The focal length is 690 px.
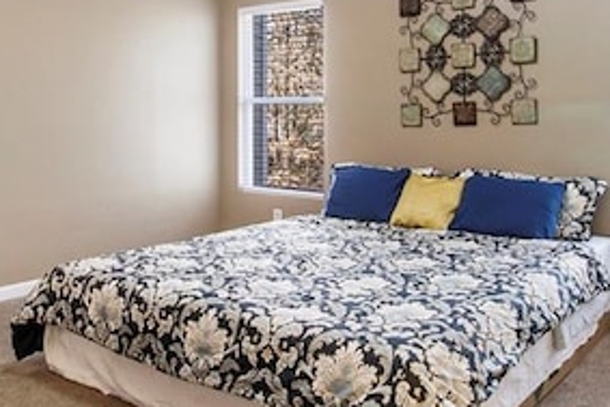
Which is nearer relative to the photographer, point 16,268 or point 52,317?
point 52,317

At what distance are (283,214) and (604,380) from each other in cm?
264

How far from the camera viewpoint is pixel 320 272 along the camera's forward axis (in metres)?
3.01

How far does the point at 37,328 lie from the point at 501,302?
203 cm

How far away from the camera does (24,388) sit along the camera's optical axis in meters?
2.95

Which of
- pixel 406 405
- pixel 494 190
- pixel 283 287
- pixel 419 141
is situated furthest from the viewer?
pixel 419 141

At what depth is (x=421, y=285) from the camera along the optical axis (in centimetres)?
281

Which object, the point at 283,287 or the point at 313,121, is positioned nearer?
the point at 283,287

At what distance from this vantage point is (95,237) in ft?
15.4

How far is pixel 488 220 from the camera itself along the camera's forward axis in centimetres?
380

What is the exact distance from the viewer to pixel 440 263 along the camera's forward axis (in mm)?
3171

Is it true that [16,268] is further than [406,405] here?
Yes

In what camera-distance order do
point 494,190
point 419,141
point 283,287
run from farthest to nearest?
point 419,141, point 494,190, point 283,287

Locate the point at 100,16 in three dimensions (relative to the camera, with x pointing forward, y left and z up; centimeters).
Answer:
(453, 141, 129)

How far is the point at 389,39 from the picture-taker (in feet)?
15.1

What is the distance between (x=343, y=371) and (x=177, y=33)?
3651 mm

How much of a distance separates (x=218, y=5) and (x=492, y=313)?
3823mm

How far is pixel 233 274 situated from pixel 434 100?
2.15 m

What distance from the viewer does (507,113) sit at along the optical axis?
13.7ft

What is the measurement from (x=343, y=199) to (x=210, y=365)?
214 centimetres

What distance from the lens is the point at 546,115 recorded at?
13.2 feet

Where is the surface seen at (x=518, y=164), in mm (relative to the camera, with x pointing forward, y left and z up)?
(4174, -1266, 246)

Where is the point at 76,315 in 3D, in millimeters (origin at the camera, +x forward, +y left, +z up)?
(2887, 958, -459)
